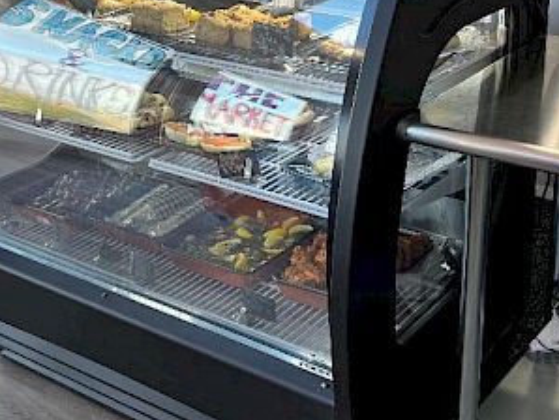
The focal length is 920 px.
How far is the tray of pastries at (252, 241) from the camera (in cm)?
187.1
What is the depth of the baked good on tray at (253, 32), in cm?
174.8
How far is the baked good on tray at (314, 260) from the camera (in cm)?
176.6
